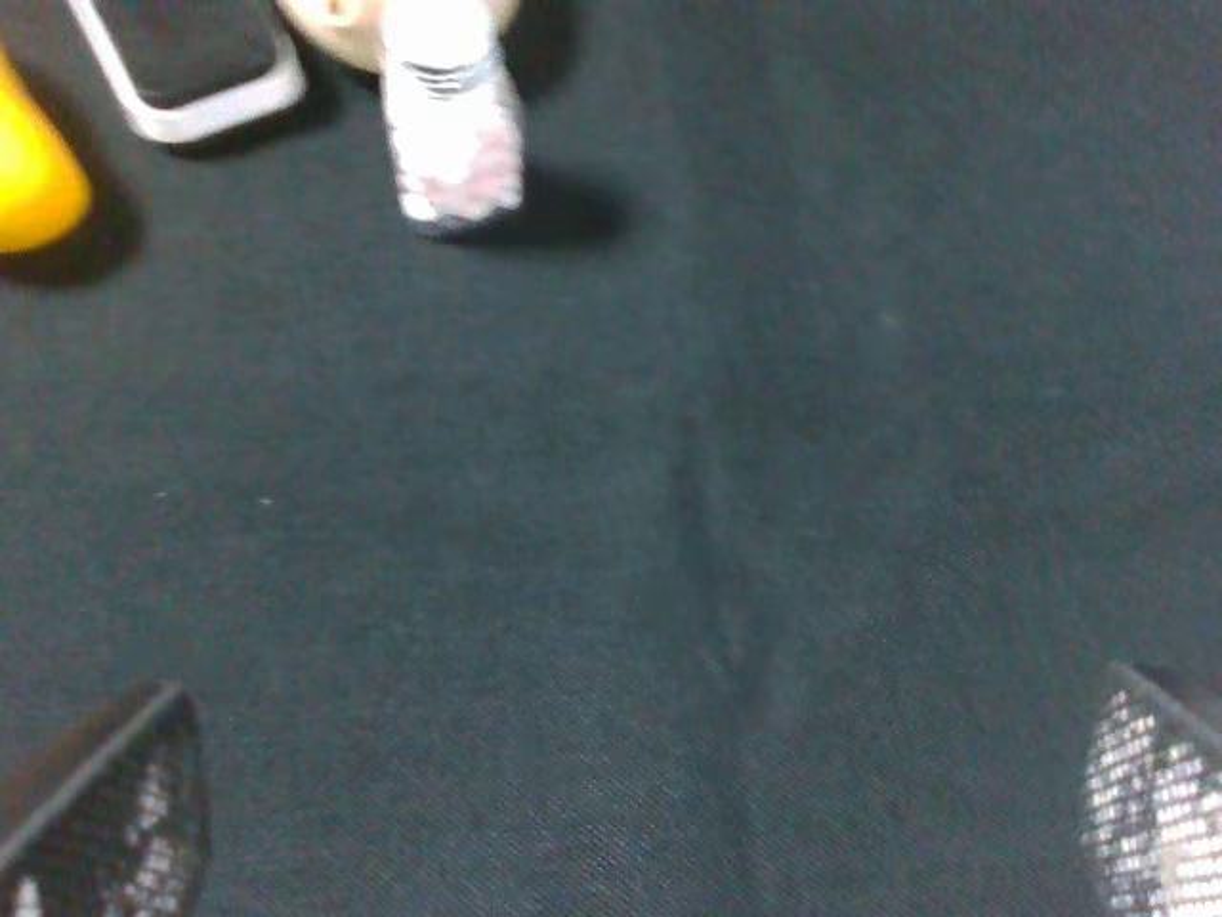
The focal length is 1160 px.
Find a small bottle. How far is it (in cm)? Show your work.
Location: (451, 106)
Edges: (387, 120), (520, 112)
Apparent span = sqrt((520 - 387)^2 + (120 - 112)^2) = 133 px
Actual span ≈ 4.3 cm
Depth = focal length * actual span / apparent span = 1160 * 4.3 / 133 = 37.5 cm
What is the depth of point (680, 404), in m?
0.399
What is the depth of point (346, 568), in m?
0.367
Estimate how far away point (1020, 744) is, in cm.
36.8
